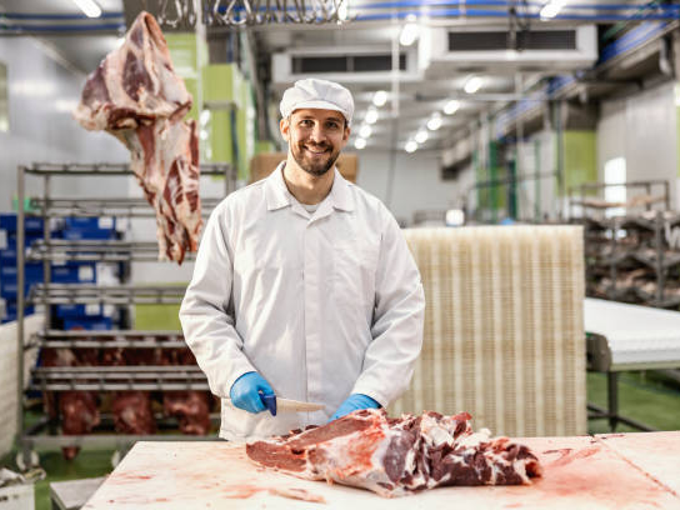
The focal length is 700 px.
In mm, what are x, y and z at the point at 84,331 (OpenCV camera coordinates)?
(-1611, 484, 4415)

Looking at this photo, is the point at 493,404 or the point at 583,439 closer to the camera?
the point at 583,439

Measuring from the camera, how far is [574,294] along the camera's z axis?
10.6ft

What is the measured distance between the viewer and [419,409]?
328 centimetres

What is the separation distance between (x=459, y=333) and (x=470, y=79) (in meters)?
11.4

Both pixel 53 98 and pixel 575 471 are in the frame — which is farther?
pixel 53 98

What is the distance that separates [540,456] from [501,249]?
1.62 meters

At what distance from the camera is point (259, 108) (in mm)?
13029

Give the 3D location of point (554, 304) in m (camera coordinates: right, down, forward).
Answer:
(0.99, 0.23, 3.25)

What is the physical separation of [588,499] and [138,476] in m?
0.99

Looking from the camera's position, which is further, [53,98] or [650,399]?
[53,98]

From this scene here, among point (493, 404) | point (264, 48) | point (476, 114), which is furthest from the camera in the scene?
point (476, 114)

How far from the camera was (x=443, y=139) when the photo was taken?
24.5 m

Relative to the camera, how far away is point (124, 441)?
4.23m

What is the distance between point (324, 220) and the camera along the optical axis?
2.23 metres

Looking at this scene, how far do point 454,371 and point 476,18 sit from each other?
23.5 ft

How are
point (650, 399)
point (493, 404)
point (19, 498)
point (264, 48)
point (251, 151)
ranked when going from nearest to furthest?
point (19, 498)
point (493, 404)
point (650, 399)
point (251, 151)
point (264, 48)

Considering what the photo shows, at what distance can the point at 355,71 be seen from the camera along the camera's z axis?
36.6 feet

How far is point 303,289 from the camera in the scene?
2195 mm

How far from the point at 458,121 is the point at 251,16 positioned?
18825 mm

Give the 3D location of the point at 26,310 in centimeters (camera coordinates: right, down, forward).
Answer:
(-354, 63, 792)

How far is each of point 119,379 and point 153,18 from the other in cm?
230

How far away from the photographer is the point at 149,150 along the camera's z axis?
3492mm
